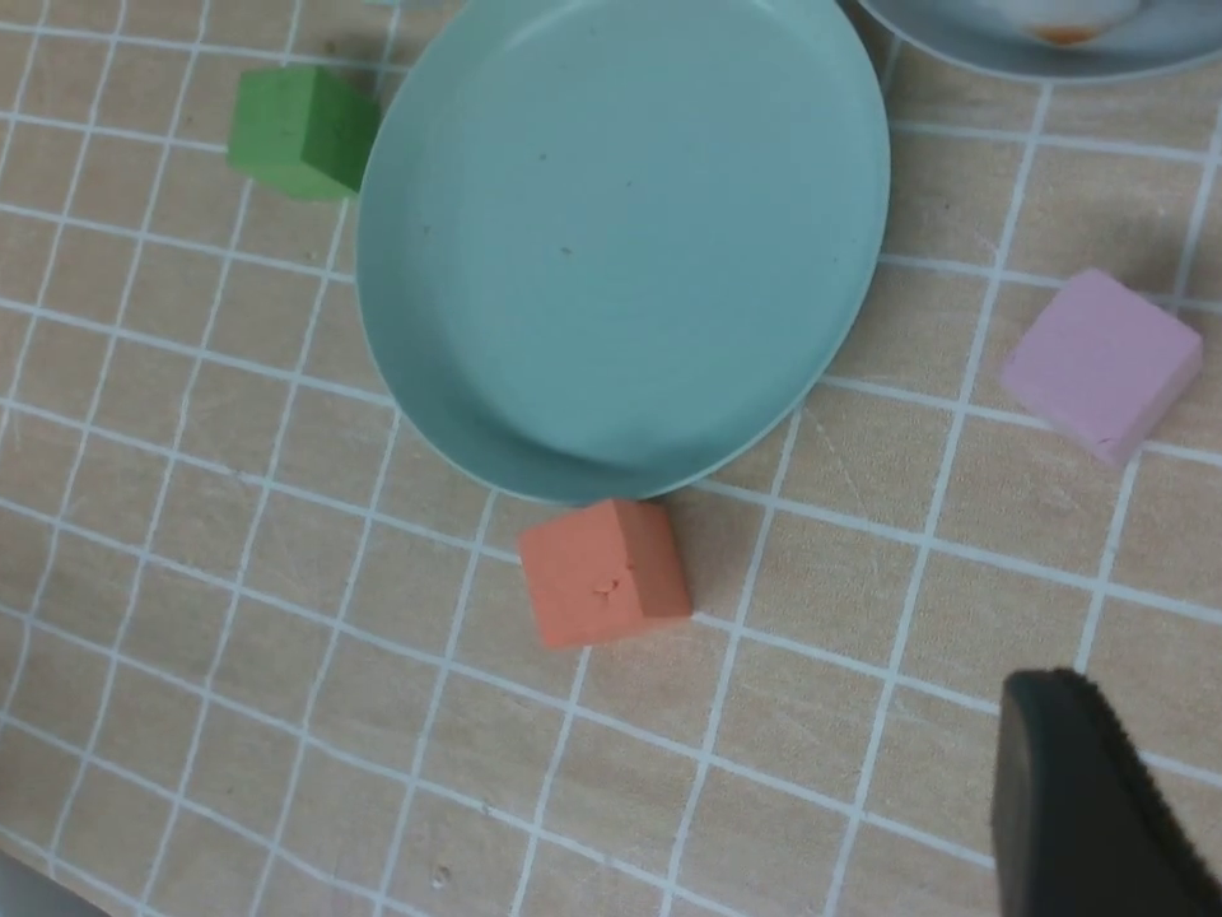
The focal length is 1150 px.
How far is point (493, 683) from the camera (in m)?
0.38
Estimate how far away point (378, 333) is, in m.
0.39
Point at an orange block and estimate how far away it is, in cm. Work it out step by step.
Position in the image: (595, 555)
Edges: (530, 592), (676, 552)
Size in pixels = sqrt((676 - 530)^2 + (592 - 552)^2) = 151 px
Real size: about 4.6 cm
Distance = focal length * real size / size in pixels = 1150 * 4.6 / 151 = 35.0 cm
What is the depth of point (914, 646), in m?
0.33
